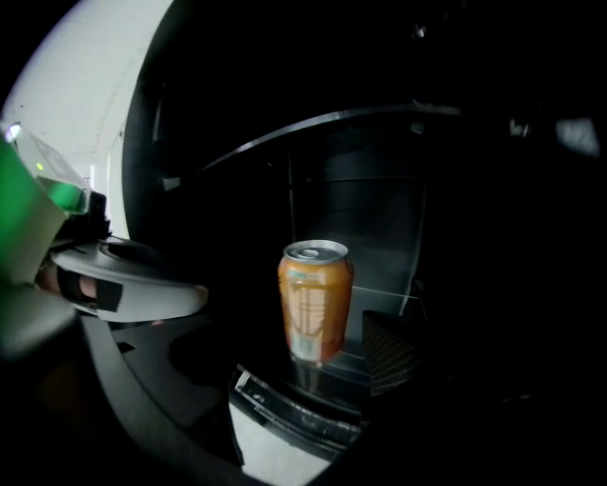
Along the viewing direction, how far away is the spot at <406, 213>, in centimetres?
21.4
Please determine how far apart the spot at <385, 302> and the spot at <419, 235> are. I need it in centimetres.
15.1
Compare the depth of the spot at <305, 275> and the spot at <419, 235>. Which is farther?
spot at <419, 235>
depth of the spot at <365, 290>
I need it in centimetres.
28.0
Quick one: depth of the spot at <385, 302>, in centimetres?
26.4
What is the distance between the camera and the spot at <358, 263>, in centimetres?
27.7
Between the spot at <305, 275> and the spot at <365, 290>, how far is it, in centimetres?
23.4
